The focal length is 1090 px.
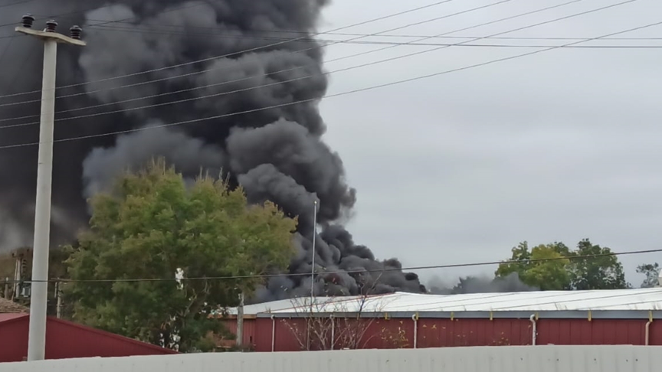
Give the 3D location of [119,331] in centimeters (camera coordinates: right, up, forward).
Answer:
(-888, -611, 4550)

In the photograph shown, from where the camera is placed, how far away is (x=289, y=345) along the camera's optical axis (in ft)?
155

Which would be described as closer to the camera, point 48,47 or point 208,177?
point 48,47

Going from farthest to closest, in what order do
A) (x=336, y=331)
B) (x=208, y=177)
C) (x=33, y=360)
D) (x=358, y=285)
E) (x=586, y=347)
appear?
(x=208, y=177), (x=358, y=285), (x=336, y=331), (x=33, y=360), (x=586, y=347)

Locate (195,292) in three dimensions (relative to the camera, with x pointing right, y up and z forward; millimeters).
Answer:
(-5733, -4498, 45923)

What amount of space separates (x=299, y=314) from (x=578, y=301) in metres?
13.5

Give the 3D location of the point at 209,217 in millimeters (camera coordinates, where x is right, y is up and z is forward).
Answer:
(-5218, -1367, 46534)

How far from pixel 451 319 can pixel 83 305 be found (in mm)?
18267

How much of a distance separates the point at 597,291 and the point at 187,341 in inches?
673

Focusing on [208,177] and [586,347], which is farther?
[208,177]

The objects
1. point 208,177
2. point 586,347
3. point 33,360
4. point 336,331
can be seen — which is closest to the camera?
point 586,347

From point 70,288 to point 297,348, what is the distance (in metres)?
11.8

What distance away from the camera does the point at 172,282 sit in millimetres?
45110

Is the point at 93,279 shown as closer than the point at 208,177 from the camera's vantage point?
Yes

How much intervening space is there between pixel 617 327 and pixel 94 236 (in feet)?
89.1

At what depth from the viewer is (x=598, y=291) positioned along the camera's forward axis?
147 feet

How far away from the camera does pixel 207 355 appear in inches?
690

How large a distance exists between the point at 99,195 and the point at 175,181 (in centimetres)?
734

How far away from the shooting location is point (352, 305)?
48.6 meters

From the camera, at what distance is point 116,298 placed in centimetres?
4539

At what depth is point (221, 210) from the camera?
48605mm

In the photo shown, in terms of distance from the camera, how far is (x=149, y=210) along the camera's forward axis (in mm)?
46951

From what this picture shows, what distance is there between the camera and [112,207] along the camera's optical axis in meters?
51.6
